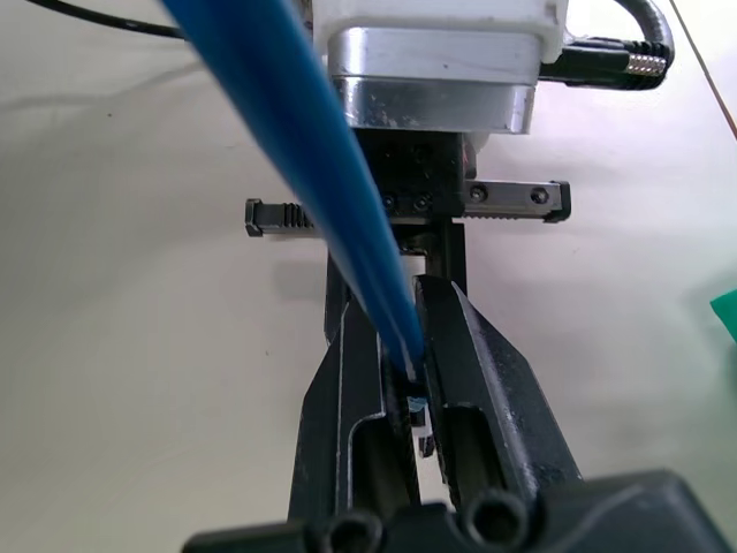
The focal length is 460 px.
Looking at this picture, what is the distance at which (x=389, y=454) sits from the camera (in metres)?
0.063

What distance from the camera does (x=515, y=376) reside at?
6.6 cm

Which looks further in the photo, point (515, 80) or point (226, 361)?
point (226, 361)

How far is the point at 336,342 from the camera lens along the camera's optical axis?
0.249 feet

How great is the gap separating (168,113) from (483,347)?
197 millimetres

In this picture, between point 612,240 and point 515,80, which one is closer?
point 515,80

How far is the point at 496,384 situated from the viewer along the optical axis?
0.064m

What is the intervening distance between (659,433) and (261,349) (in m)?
0.153

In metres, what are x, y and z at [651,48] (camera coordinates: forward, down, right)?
(0.109, -0.055, 0.070)

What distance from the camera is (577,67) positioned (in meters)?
0.107

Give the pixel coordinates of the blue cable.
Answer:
(302, 173)

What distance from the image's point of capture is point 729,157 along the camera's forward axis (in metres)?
0.240

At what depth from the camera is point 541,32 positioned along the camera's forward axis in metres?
0.082

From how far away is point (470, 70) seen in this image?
0.084 meters

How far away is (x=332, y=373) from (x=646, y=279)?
0.184 metres

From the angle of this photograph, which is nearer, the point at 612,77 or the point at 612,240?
the point at 612,77

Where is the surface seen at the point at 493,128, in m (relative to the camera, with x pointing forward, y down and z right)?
(0.088, -0.029, 0.025)
